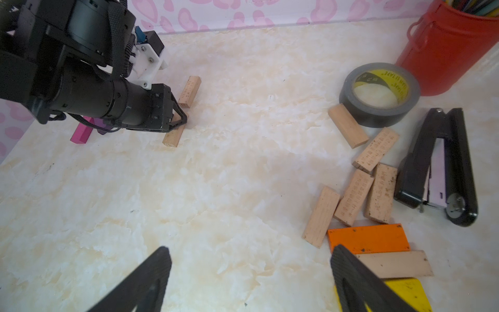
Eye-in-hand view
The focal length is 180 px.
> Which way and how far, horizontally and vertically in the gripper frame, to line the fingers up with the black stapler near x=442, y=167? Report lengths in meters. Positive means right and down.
[0.255, 0.027]
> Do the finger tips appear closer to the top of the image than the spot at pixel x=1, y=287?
yes
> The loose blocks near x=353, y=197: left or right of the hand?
right
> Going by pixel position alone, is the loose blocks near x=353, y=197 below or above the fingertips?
above
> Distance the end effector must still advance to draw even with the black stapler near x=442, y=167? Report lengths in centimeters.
13.8
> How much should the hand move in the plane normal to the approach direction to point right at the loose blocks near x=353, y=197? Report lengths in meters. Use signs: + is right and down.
[0.148, 0.070]
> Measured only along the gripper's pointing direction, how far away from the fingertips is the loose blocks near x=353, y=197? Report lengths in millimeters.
135
